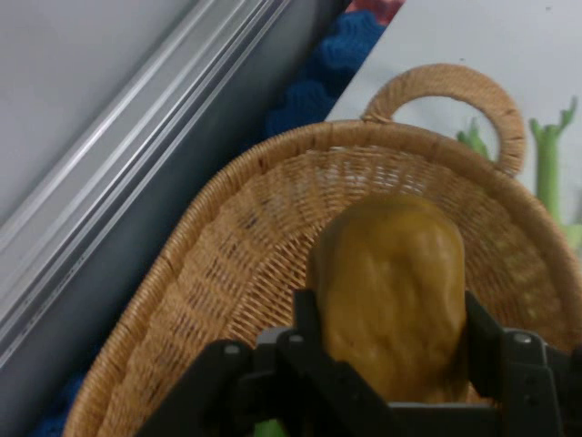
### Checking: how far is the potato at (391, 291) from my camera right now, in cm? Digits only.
15.0

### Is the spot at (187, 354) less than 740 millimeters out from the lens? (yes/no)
Yes

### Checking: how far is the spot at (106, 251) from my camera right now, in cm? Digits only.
54.2

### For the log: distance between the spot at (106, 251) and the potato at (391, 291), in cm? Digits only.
44.4

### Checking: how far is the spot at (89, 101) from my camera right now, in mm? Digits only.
487

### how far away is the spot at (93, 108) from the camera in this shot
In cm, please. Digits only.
49.0

